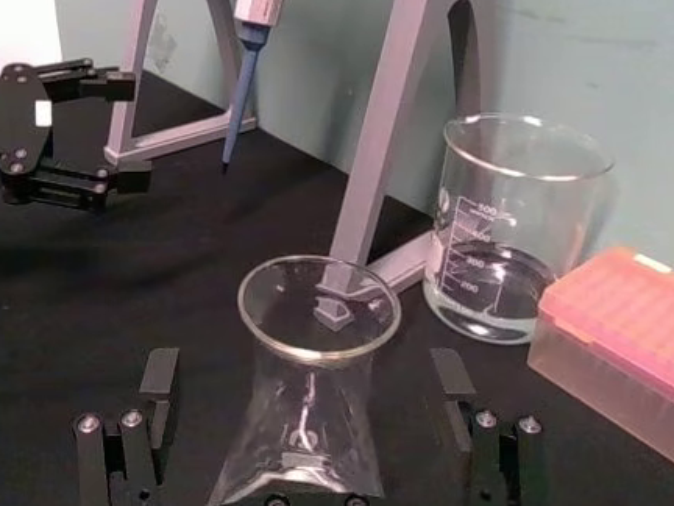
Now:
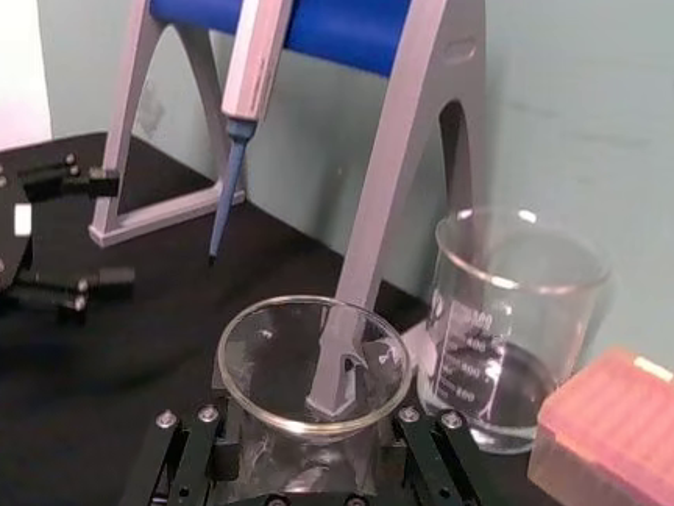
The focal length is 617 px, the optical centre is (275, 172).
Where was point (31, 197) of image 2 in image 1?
[51, 95]
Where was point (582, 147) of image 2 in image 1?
[590, 51]
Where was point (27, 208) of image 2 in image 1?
[47, 104]
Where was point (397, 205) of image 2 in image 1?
[406, 100]
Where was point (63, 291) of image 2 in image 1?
[83, 177]
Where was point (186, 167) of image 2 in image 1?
[197, 98]
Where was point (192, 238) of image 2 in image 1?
[203, 159]
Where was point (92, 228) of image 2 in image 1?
[107, 149]
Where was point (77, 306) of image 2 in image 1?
[97, 191]
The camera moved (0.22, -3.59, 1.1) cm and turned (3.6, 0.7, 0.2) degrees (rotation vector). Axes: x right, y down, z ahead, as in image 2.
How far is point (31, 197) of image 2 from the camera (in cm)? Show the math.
Same point in image 1: (51, 95)
Lens distortion: small
Without the rotation = (51, 95) rotated by (-3.6, -0.7, -0.2) degrees = (44, 135)
Parallax in y = 135 − 197 = -62 px
Pixels from centre = 135 − 172 = -37 px
Depth = (focal length × move down − pixels from centre × move ahead) / parallax = (617 × (-3.59) − (-37) × 1.1) / (-62) = (-2215.03 − (-40.7)) / (-62) = -2174.33 / (-62) = 35.1 cm
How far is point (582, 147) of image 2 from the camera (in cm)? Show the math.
Same point in image 1: (590, 51)
Lens distortion: small
Without the rotation = (590, 51) rotated by (-3.6, -0.7, -0.2) degrees = (577, 90)
Parallax in y = 90 − 147 = -57 px
Pixels from centre = 90 − 172 = -82 px
Depth = (focal length × move down − pixels from centre × move ahead) / parallax = (617 × (-3.59) − (-82) × 1.1) / (-57) = (-2215.03 − (-90.2)) / (-57) = -2124.83 / (-57) = 37.3 cm
